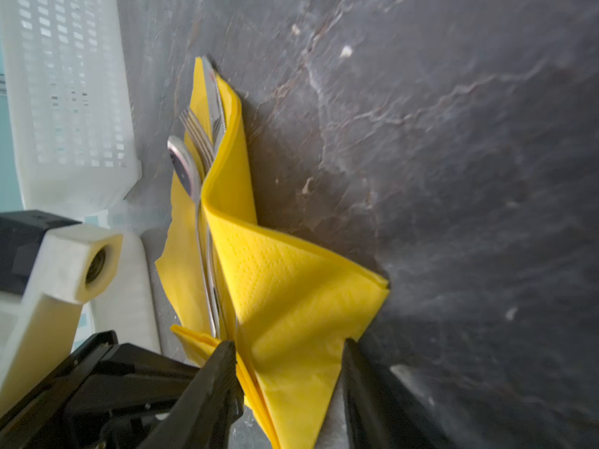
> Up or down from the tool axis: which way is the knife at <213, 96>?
You'd move up.
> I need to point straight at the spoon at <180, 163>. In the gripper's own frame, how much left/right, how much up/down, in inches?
The gripper should go 2.9 in to the left and 1.5 in up.
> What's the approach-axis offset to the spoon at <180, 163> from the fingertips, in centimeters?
Roughly 11.4 cm ahead of the tips.
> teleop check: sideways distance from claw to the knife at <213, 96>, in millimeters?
Approximately 43 mm to the left.
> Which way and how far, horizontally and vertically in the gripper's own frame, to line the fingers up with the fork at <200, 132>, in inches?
To line the gripper up with the fork at <200, 132> in its own frame, it should move 2.2 in to the left and 2.3 in up.
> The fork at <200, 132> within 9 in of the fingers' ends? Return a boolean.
True
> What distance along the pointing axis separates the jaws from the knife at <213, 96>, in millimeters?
The knife at <213, 96>: 104 mm.
